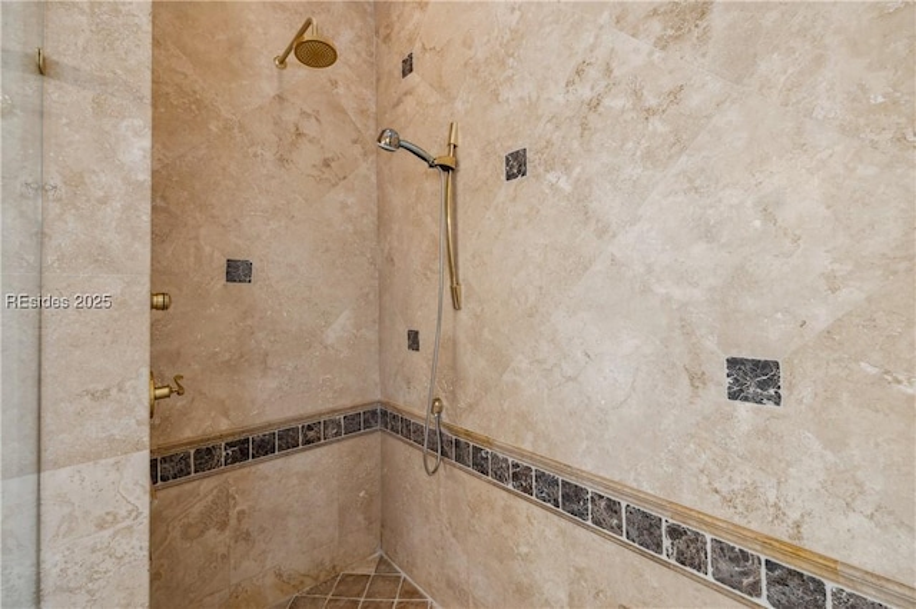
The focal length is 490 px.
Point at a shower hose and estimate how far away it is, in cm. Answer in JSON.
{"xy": [435, 350], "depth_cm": 173.7}
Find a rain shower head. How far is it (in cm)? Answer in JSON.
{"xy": [309, 49], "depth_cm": 160.3}
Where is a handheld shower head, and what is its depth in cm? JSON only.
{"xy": [405, 145], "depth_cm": 156.0}
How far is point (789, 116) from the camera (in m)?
1.009
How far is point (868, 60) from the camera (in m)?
0.938
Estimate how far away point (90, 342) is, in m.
1.013
